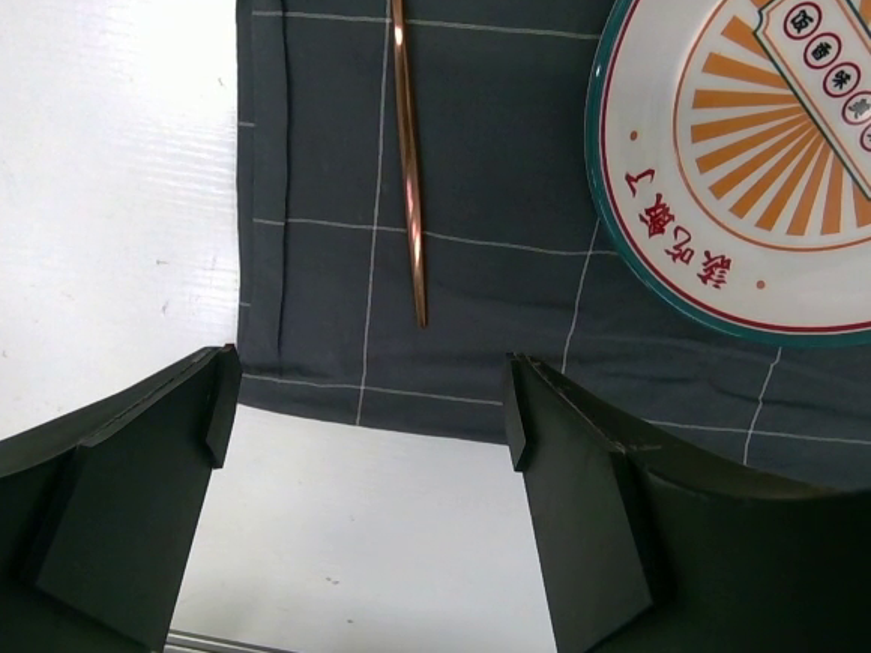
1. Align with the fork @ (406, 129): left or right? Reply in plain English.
From what I can see, right.
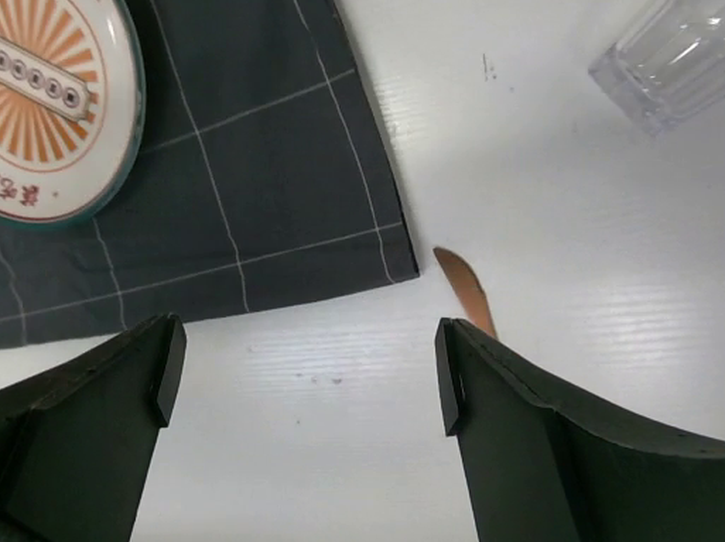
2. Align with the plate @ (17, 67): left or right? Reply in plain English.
From what I can see, left.
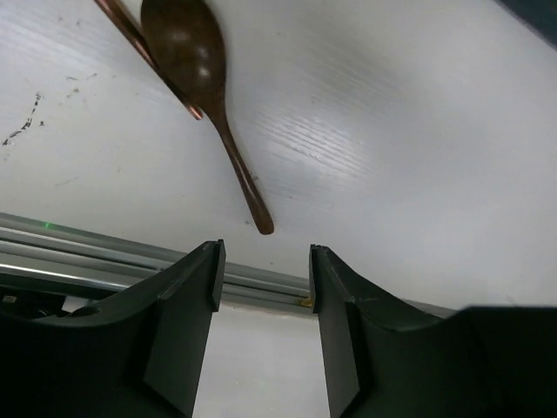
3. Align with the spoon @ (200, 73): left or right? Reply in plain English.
From what I can see, left.
